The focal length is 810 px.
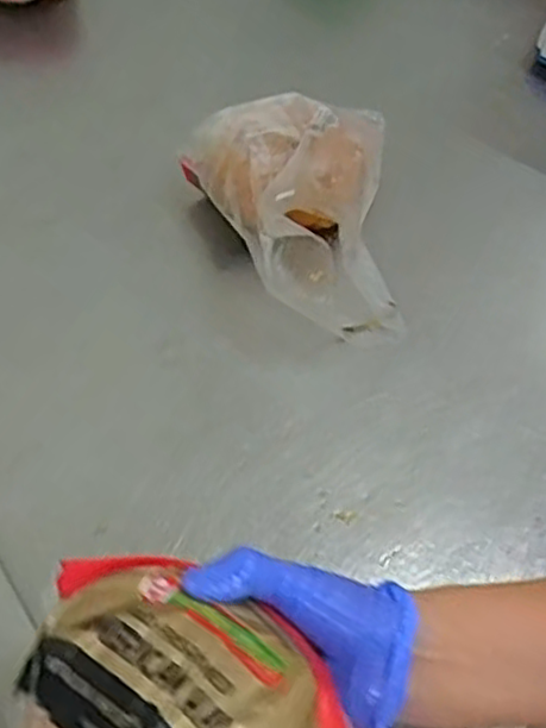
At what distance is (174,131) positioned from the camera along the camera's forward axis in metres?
0.77

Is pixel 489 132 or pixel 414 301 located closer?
pixel 414 301

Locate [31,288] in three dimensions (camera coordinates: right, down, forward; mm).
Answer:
(-205, -65, 695)

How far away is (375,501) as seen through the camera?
0.61 m

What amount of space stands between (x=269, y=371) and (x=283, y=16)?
2.398 feet

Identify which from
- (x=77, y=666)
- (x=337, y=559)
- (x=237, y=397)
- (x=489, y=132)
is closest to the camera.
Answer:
(x=77, y=666)

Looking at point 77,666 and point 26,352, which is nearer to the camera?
point 77,666

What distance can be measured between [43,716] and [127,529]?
0.25 metres

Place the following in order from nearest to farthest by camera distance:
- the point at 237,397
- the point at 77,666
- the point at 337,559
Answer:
1. the point at 77,666
2. the point at 337,559
3. the point at 237,397

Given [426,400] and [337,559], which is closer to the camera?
[337,559]

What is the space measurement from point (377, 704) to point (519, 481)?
275mm

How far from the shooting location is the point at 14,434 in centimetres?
62.7

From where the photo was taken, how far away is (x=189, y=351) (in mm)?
669

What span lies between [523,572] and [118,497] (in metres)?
0.30

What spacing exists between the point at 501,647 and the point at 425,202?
461 millimetres

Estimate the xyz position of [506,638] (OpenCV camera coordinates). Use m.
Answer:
(0.111, 0.130, 0.391)

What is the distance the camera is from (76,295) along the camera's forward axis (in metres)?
0.69

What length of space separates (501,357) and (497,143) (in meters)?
0.27

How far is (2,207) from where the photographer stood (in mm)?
762

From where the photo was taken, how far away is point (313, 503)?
60.8 cm

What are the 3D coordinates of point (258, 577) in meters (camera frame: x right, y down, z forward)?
(-0.006, 0.100, 0.387)

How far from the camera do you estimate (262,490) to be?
0.61 meters

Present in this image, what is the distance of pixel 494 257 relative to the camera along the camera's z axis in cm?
74.1
